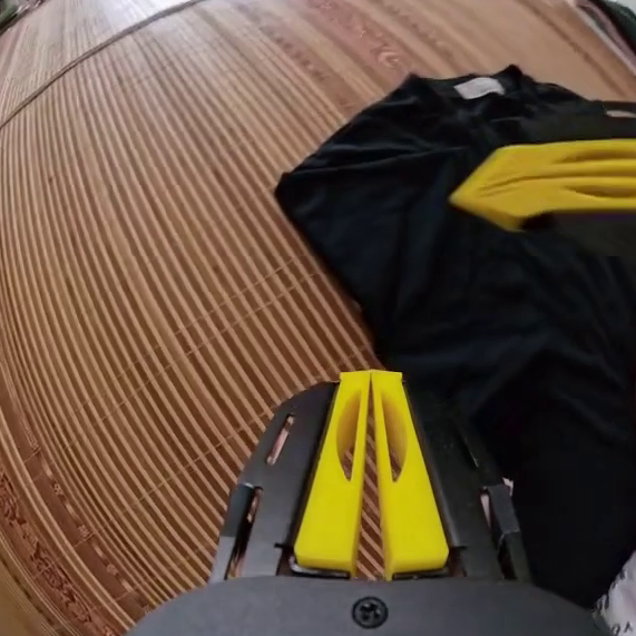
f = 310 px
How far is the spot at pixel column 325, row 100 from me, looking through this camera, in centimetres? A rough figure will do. 37 centimetres
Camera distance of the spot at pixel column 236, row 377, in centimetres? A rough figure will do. 30 centimetres
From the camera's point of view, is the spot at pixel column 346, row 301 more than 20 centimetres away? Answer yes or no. yes
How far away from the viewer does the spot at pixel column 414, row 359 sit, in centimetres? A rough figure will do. 31 centimetres
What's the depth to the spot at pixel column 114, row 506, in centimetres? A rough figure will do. 26 centimetres
